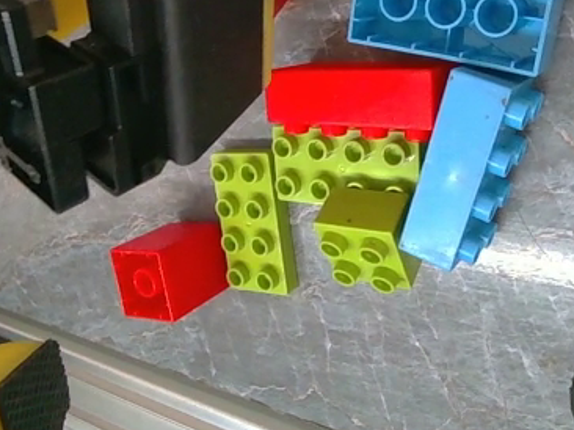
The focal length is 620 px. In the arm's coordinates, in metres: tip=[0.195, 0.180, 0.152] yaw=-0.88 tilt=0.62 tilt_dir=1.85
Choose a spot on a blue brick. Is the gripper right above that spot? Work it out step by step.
Blue brick: at (455, 10)
Where the gripper would land: (541, 166)
Error right in the picture ≈ -0.028 m
Error up in the picture ≈ 0.051 m
Picture right, in the arm's axes = (cos(yaw), sin(yaw)) = (cos(-0.88), sin(-0.88)) = (0.637, -0.771)
Picture up, in the arm's axes = (-sin(yaw), cos(yaw)) = (0.771, 0.637)
Move = error right × picture right + error up × picture up = -0.028 × (0.637, -0.771) + 0.051 × (0.771, 0.637) = (0.021, 0.054) m
Goal = tip + move = (0.195, 0.180) + (0.021, 0.054) = (0.216, 0.234) m
Length of the move = √(0.021² + 0.054²) = 0.058 m
Lined up (within 0.02 m)? 0.058 ≥ 0.02, so no
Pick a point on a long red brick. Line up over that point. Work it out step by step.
Long red brick: at (356, 96)
Where the gripper would land: (541, 166)
Error right in the picture ≈ -0.053 m
Error up in the picture ≈ 0.023 m
Picture right, in the arm's axes = (cos(yaw), sin(yaw)) = (cos(-0.88), sin(-0.88)) = (0.637, -0.771)
Picture up, in the arm's axes = (-sin(yaw), cos(yaw)) = (0.771, 0.637)
Move = error right × picture right + error up × picture up = -0.053 × (0.637, -0.771) + 0.023 × (0.771, 0.637) = (-0.016, 0.056) m
Goal = tip + move = (0.195, 0.180) + (-0.016, 0.056) = (0.179, 0.236) m
Length of the move = √((-0.016)² + 0.056²) = 0.058 m
Lined up before the move (within 0.02 m)? 0.058 ≥ 0.02, so no
